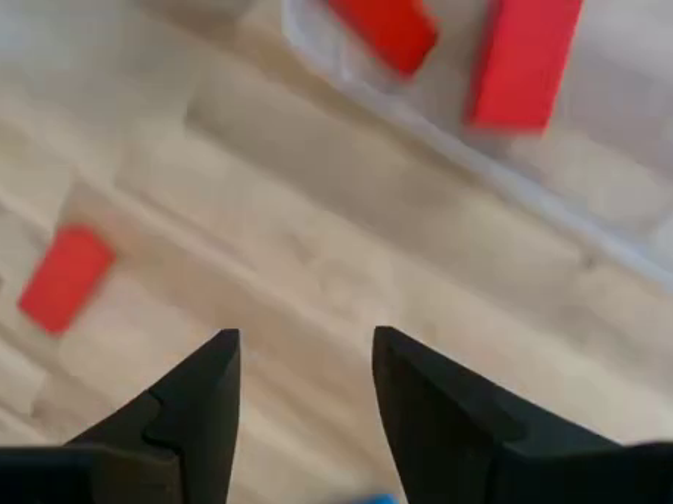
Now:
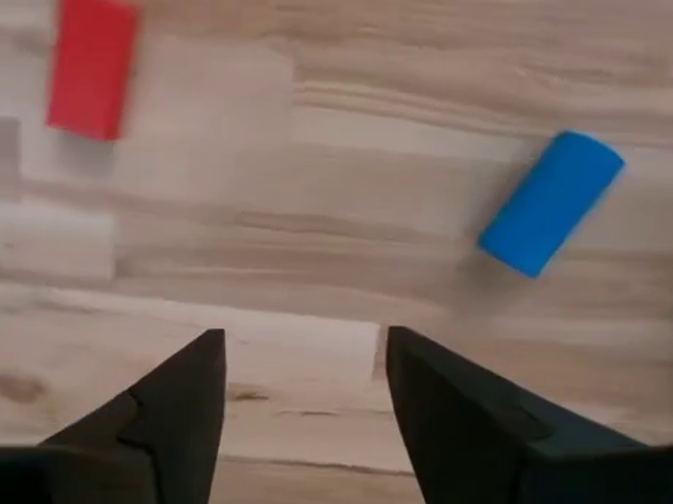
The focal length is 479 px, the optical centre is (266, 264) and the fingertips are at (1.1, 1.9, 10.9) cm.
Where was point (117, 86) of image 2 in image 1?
[81, 296]
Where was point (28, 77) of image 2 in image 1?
[23, 256]
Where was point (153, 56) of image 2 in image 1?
[114, 290]
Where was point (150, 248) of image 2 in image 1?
[64, 410]
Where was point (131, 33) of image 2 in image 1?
[106, 266]
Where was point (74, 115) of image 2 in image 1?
[38, 311]
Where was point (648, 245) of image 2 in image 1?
out of view
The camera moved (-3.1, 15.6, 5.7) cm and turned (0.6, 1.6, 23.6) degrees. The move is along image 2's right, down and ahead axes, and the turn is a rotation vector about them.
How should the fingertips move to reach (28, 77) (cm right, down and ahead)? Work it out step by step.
Same point in image 1: (23, 256)
Lens distortion: small
Corrected for the turn = (23, 256) rotated by (-0.6, -1.6, -23.6) degrees = (25, 363)
Disparity in y = 363 - 77 = 286 px
Pixels from centre = 363 - 264 = 99 px
Depth = (focal length * move down - pixels from centre * move ahead) / disparity = (479 * 15.6 - 99 * 5.7) / 286 = (7472.4 - 564.3) / 286 = 6908.1 / 286 = 24.2 cm
Right of the camera ~ -12.2 cm
Down from the camera ~ -9.5 cm
From the fingertips = (right, down, depth) - fingertips = (-12.2, -9.5, 24.2) - (1.1, 1.9, 10.9) = (-13.3, -11.4, 13.3) cm
Would closing now pinch that exact spot? no
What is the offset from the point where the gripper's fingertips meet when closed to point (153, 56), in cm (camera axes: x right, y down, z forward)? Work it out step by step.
Same point in image 1: (114, 290)
Lens distortion: small
Corrected for the turn = (114, 290) rotated by (-0.6, -1.6, -23.6) degrees = (124, 357)
Disparity in y = 357 - 56 = 301 px
Pixels from centre = 357 - 264 = 93 px
Depth = (focal length * move down - pixels from centre * move ahead) / disparity = (479 * 15.6 - 93 * 5.7) / 301 = (7472.4 - 530.1) / 301 = 6942.3 / 301 = 23.1 cm
Right of the camera = (x - centre x) * depth / focal length = (153 - 266) * 23.1 / 479 = -5.4 cm
Down from the camera = (y - centre y) * depth / focal length = (56 - 264) * 23.1 / 479 = -10.0 cm
From the fingertips = (right, down, depth) - fingertips = (-5.4, -10.0, 23.1) - (1.1, 1.9, 10.9) = (-6.5, -11.9, 12.2) cm
Would closing now pinch that exact spot? no
